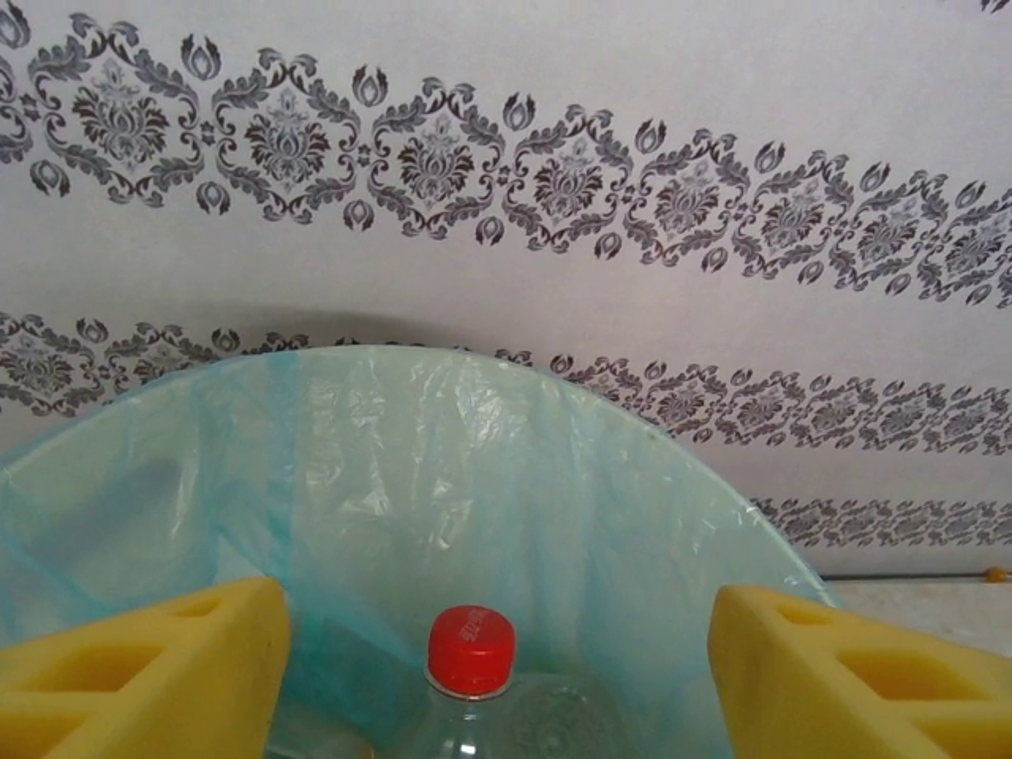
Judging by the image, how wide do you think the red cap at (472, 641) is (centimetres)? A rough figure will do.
3
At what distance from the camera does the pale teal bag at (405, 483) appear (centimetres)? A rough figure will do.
25
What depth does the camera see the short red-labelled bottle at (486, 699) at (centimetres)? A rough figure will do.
21
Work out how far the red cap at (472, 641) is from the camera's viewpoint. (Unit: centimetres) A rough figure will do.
21
